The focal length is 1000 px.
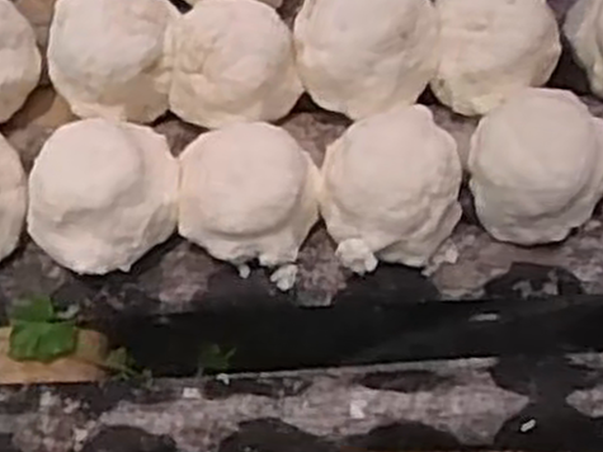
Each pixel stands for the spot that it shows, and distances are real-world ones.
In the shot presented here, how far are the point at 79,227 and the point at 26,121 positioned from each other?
0.313 ft

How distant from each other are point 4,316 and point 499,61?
11.07 inches

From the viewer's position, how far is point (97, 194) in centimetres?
46.6

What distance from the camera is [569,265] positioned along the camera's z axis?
0.493 meters

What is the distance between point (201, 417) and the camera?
0.491 m

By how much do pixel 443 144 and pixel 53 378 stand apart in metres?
0.228

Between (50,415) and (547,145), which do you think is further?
(50,415)

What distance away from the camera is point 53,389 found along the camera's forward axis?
0.504 meters

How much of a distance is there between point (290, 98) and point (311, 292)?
100 millimetres

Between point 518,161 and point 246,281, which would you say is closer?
point 518,161

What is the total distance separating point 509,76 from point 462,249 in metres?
0.089

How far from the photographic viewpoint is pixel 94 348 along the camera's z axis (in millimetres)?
526

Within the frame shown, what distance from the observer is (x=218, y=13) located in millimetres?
492

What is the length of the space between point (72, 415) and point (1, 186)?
0.118 m

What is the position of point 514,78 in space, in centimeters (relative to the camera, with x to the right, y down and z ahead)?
(10.6, -7.4, 49.3)

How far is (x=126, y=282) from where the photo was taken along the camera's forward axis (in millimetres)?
511

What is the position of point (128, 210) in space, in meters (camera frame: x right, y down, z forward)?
(-0.081, -0.007, 0.478)

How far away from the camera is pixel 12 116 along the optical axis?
540 mm

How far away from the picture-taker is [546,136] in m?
0.454

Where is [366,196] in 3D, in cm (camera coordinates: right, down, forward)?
(3.0, -1.4, 46.2)
